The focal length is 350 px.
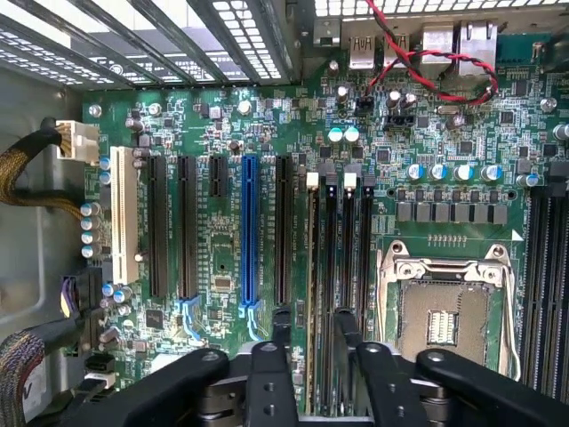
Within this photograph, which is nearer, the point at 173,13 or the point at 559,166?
the point at 173,13

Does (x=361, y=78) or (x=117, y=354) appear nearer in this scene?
(x=361, y=78)

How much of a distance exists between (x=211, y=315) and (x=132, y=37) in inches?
6.40

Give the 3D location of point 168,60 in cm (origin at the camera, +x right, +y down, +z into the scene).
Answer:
(-5.9, -8.0, 17.9)

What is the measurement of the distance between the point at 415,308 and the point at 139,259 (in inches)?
6.78

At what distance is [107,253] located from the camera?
235 millimetres

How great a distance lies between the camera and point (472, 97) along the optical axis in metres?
0.197

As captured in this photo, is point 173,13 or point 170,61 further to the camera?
point 170,61

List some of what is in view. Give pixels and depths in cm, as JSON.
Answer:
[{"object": "ram", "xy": [314, 284], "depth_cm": 21.5}, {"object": "CPU socket", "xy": [441, 321], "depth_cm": 20.6}]

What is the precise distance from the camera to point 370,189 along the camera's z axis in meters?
0.192

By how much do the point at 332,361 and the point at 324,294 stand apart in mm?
43

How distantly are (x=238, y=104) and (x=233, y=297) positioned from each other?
0.398ft

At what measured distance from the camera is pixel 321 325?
0.707ft

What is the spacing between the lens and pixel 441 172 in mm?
194

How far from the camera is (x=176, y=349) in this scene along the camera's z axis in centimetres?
23.4

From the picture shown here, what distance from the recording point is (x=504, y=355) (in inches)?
8.00

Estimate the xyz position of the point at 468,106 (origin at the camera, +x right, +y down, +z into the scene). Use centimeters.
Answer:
(10.5, -6.3, 19.7)

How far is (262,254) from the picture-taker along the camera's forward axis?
0.220 meters
